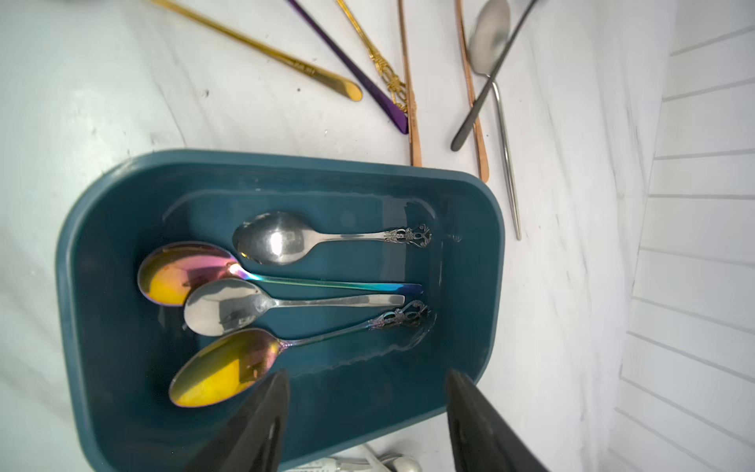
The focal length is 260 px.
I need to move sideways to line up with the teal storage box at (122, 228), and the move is 12.3 centimeters to the left.
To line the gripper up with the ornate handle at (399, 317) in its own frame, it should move 2.8 centimeters to the right and 8.2 centimeters down.
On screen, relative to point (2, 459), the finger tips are higher.
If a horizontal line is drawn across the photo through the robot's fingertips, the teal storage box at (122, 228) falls above it.
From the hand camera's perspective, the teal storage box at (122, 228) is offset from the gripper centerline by 3.2 centimeters up.
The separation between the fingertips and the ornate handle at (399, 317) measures 15.0 centimeters.
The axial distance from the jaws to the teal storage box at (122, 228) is 5.5 centimeters.
